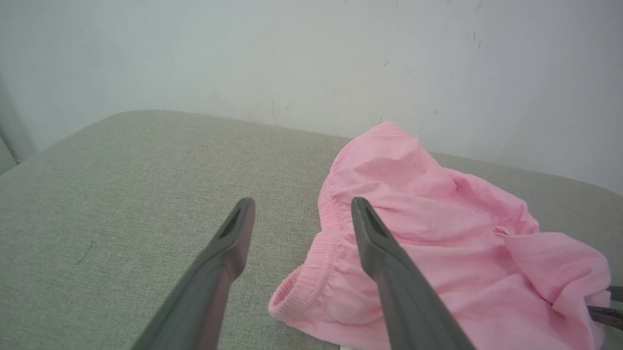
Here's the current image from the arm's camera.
**Question:** At what distance from the camera does the point at x=356, y=103 appear? Roughly is fine.
**Answer:** 23 inches from the camera.

**Question:** How much depth separates the point at x=255, y=326 from the point at x=422, y=36? Roughly is fine.
**Answer:** 13 inches farther.

**Question:** depth of the point at x=447, y=85
Roughly is fine.
**Answer:** Depth: 22 inches.

**Question:** From where this photo was taken, how far away is the point at x=482, y=129? Roughly is fine.
**Answer:** Approximately 24 inches.

